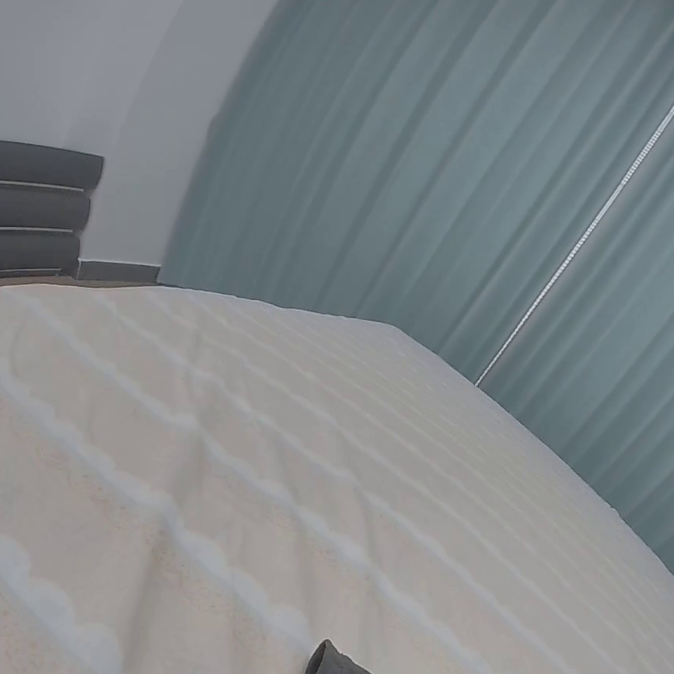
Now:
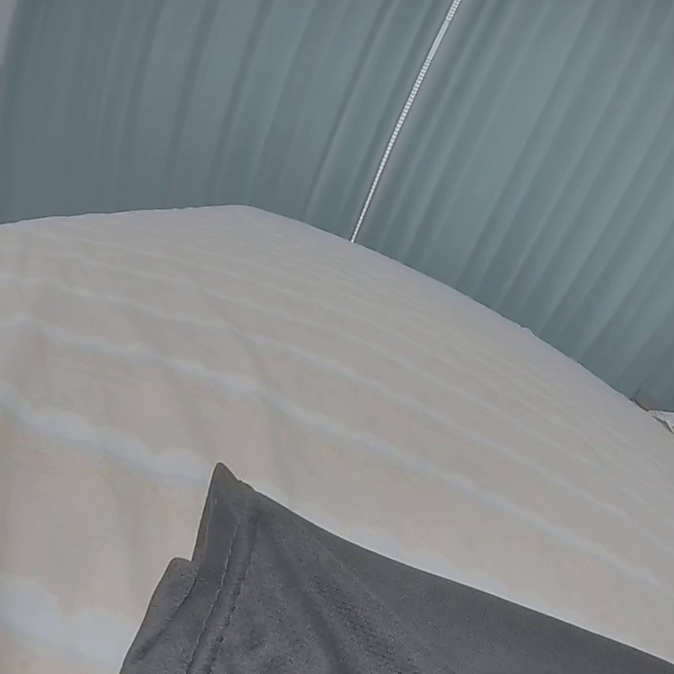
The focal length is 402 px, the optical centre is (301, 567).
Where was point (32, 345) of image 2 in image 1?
[192, 455]
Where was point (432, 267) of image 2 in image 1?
[544, 426]
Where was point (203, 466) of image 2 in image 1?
[306, 629]
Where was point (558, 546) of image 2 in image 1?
out of view
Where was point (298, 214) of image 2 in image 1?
[436, 344]
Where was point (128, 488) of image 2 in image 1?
[245, 633]
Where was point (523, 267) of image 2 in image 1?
[628, 447]
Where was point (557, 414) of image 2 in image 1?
[615, 619]
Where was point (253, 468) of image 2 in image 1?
[341, 640]
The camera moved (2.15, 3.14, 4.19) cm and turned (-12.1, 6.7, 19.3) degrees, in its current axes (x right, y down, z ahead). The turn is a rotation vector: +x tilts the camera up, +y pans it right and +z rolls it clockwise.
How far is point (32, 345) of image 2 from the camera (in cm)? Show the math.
Same point in image 1: (192, 455)
Lens distortion: too large to triangulate
Estimated depth ≈ 17.4 cm
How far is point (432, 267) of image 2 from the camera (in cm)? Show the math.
Same point in image 1: (544, 426)
Lens distortion: too large to triangulate
Estimated depth ≈ 113.9 cm
